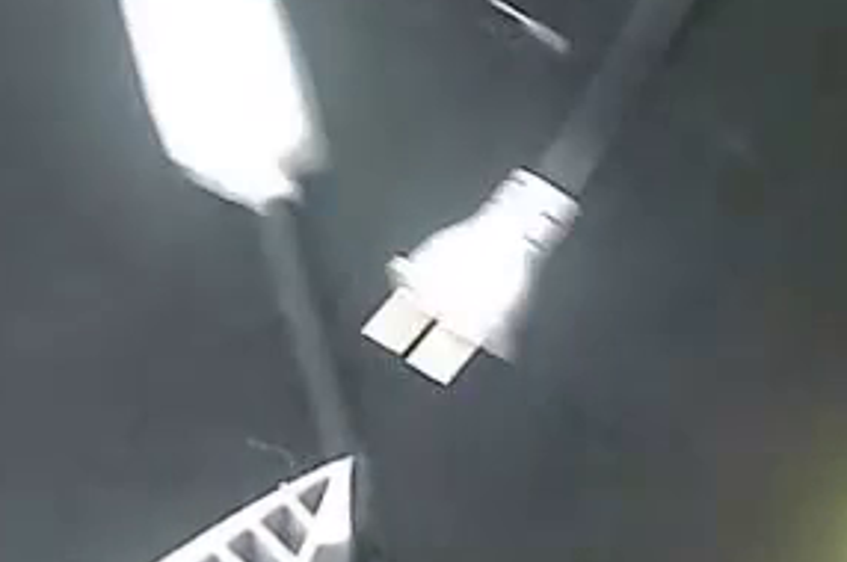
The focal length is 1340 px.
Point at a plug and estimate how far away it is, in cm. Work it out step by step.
Pixel: (460, 291)
Edges: (418, 371), (513, 173)
Size in pixels = sqrt((513 - 418)**2 + (371 - 173)**2) = 220 px
True size ~ 4.8 cm
Distance from the camera = focal length * true size / size in pixels = 1340 * 4.8 / 220 = 29.2 cm
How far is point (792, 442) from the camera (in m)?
0.271
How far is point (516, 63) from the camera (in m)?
0.313
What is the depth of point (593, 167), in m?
0.301
